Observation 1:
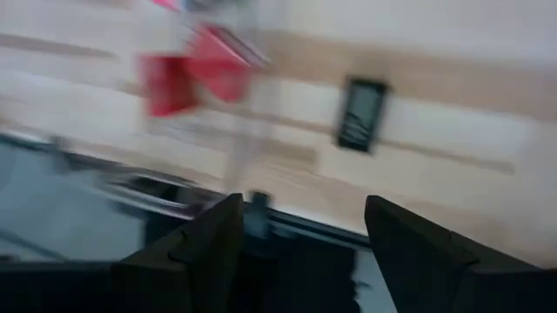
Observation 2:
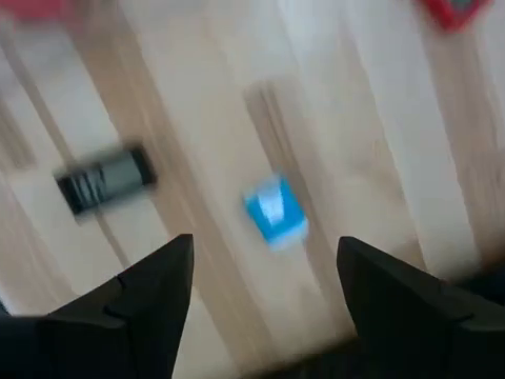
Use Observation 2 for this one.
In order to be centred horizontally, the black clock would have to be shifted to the right.
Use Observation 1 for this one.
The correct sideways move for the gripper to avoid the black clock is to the left.
